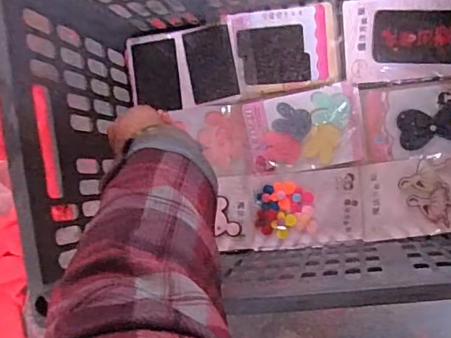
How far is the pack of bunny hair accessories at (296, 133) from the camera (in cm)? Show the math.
Edges: (248, 140), (361, 119)
Physical size ≈ 14.1 cm
Size in the image = √((361 − 248)² + (140 − 119)²) = 115 px
Focal length ≈ 500 px
Depth = focal length × physical size / size in the image = 500 × 14.1 / 115 = 61.3 cm
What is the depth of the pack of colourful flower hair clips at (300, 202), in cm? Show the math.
Edges: (251, 208), (361, 207)
Physical size ≈ 13.8 cm
Size in the image = √((361 − 251)² + (208 − 207)²) = 110 px
Depth = focal length × physical size / size in the image = 500 × 13.8 / 110 = 62.7 cm
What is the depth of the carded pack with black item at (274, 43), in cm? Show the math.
Edges: (232, 55), (339, 41)
Physical size ≈ 13.0 cm
Size in the image = √((339 − 232)² + (55 − 41)²) = 108 px
Depth = focal length × physical size / size in the image = 500 × 13.0 / 108 = 60.2 cm
